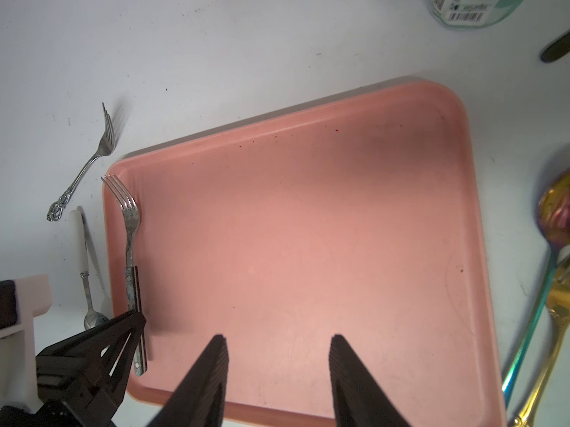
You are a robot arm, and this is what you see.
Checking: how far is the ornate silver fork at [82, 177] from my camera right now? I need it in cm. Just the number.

32.4

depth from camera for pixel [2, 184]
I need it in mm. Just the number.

386

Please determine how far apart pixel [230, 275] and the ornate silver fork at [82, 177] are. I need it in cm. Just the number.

26.0

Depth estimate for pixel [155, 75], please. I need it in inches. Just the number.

11.1

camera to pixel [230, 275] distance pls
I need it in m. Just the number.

0.250

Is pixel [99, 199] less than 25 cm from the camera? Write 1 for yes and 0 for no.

0

